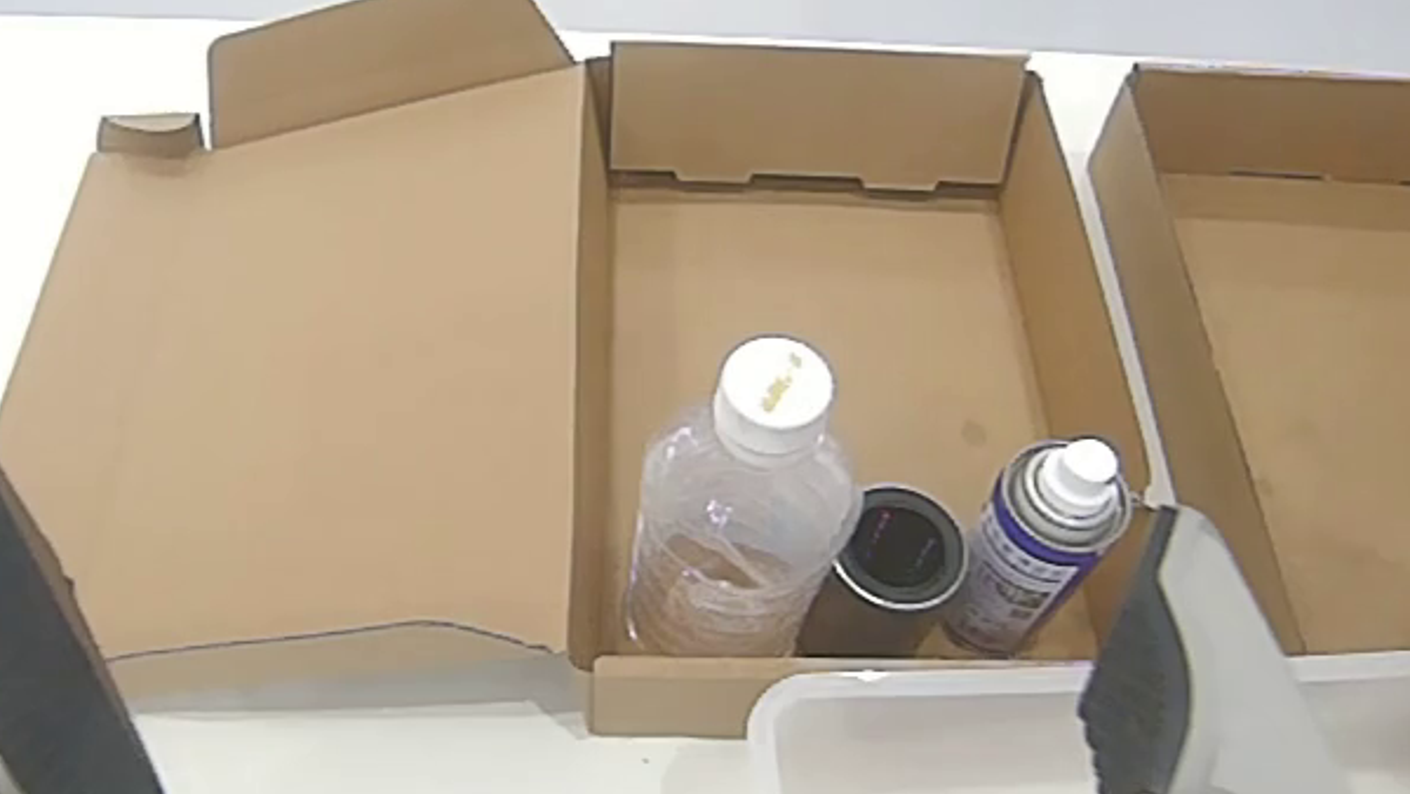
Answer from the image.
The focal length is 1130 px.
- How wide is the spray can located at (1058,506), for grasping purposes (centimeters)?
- I'd say 4.1 centimeters.
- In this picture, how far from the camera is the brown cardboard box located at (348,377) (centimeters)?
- The camera is 47.4 centimeters from the brown cardboard box located at (348,377).
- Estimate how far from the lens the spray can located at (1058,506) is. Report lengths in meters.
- Maybe 0.370 meters.
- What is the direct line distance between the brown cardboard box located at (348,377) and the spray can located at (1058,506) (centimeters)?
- About 28.0 centimeters, straight-line.
